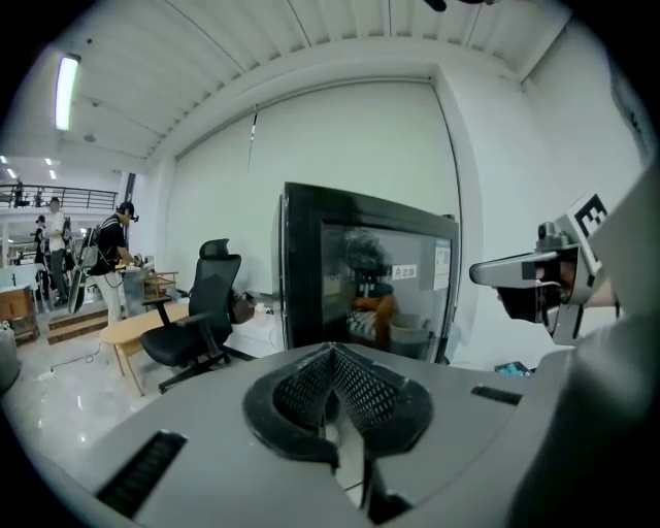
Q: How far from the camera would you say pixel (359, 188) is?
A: It's 40.7 inches away.
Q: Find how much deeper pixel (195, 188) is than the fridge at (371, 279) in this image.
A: I'd say 49.5 inches.
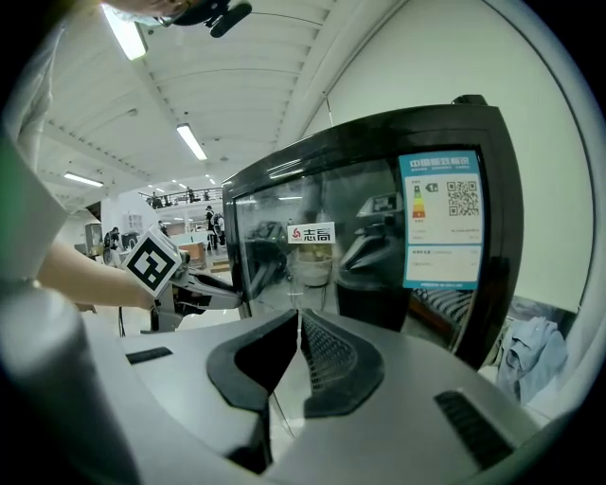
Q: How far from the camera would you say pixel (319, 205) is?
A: It's 5.6 inches away.
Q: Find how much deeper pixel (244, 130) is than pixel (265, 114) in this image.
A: I'd say 12.4 inches.
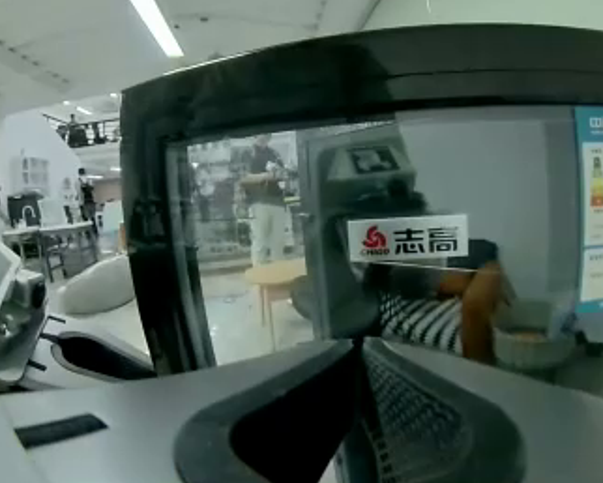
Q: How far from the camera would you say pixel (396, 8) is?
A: It's 60.8 inches away.
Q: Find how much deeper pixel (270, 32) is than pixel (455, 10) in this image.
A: I'd say 73.8 inches.
